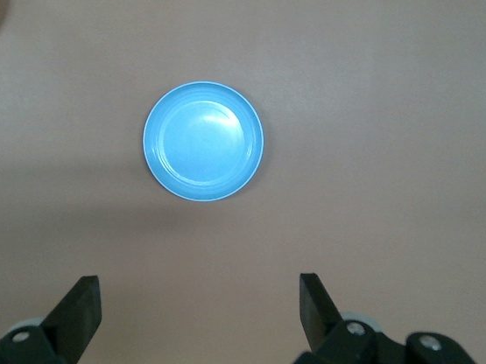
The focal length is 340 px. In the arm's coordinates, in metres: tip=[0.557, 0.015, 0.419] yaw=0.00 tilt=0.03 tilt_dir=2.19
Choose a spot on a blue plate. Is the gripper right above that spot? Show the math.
Blue plate: at (202, 140)
Going straight down, the gripper lands at: (219, 168)
Error right in the picture: about -0.028 m
Error up in the picture: about 0.046 m
Picture right, in the arm's axes = (cos(yaw), sin(yaw)) = (cos(0.00), sin(0.00)) = (1.000, 0.000)
Picture up, in the arm's axes = (-sin(yaw), cos(yaw)) = (0.000, 1.000)
Move = error right * picture right + error up * picture up = -0.028 * (1.000, 0.000) + 0.046 * (0.000, 1.000) = (-0.028, 0.046) m
New position = tip + move = (0.557, 0.015) + (-0.028, 0.046) = (0.529, 0.061) m
Length of the move = sqrt((-0.028)^2 + 0.046^2) = 0.054 m
Lined up (within 0.02 m)? 0.054 >= 0.02, so no
